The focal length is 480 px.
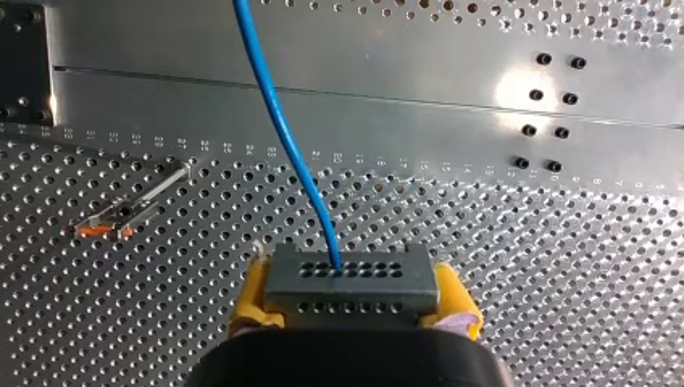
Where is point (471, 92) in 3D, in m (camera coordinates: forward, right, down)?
(0.424, 0.111, -0.100)

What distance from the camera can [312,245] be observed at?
1.537 feet

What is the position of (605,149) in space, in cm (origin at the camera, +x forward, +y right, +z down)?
(44.0, 23.6, -5.2)

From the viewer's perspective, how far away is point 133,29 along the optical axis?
406 mm

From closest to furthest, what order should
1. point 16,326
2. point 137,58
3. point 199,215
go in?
point 137,58, point 199,215, point 16,326

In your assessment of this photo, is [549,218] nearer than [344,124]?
No

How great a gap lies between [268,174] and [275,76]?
8.8 centimetres

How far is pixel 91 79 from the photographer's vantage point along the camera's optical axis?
0.418 m

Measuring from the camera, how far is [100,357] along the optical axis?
0.502m

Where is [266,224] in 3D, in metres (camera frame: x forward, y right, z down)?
(0.460, -0.073, 0.017)

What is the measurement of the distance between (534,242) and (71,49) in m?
0.449

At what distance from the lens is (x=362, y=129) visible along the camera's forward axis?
1.420 feet

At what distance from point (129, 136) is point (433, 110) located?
270mm

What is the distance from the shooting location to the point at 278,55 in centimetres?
41.3

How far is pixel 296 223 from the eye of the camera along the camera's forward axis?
1.508 feet

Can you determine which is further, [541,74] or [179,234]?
[179,234]

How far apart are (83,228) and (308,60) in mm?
224

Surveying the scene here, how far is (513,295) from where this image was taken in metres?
0.485

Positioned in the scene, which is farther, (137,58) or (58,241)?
(58,241)

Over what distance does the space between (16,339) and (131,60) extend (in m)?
0.313

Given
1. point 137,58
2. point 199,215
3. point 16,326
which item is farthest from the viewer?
point 16,326

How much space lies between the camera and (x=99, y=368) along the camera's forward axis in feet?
1.657

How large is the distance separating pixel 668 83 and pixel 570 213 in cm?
13.8
